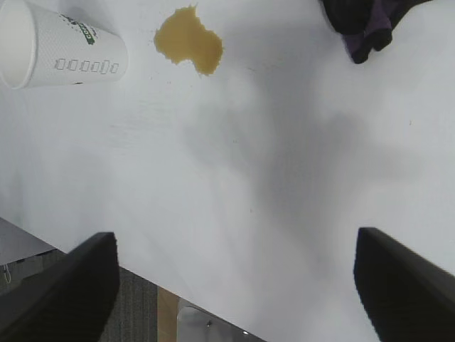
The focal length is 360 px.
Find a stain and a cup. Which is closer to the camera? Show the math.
Stain: at (182, 38), depth ≈ 38.5 cm
Cup: at (47, 49), depth ≈ 34.3 cm
Comparison: 34.3 < 38.5
Closer to the camera: cup
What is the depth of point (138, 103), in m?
0.43
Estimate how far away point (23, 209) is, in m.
0.60
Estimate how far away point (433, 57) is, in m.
0.26
